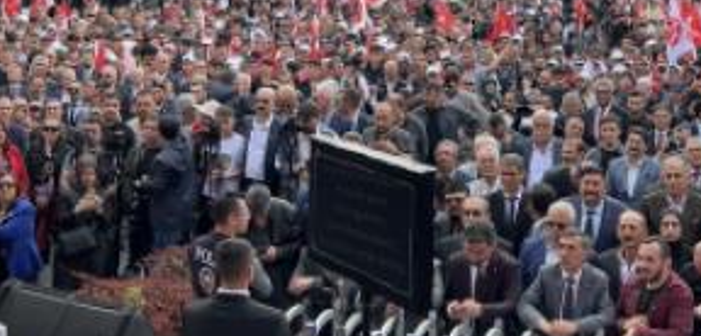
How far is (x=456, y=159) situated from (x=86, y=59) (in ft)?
25.8

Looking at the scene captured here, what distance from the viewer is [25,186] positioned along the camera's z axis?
11111 mm

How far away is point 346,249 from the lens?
390cm

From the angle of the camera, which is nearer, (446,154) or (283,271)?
(283,271)

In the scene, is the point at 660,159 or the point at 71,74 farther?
the point at 71,74

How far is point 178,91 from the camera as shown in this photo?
17094 millimetres

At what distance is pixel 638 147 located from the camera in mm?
12617

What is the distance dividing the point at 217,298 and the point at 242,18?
23054 millimetres

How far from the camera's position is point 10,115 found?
12636mm

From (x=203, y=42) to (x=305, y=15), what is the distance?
18.6 feet

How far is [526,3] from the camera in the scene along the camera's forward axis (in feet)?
122

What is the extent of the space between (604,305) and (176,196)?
4409 mm

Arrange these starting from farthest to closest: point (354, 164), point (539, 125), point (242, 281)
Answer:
point (539, 125), point (242, 281), point (354, 164)

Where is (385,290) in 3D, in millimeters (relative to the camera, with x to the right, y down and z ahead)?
(89, 325, 3718)

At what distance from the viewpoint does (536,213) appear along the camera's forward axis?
1079 centimetres

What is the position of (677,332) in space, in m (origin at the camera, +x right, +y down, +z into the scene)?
(1.91, 0.96, 8.54)

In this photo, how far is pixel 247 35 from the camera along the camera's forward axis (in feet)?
81.9

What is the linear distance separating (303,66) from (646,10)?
15.5m

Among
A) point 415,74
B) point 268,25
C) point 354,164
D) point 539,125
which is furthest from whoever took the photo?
point 268,25

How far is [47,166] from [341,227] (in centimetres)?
881

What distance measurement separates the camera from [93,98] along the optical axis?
562 inches

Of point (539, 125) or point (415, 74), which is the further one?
point (415, 74)

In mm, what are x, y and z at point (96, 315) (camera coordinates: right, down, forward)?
(-799, 467, 4280)
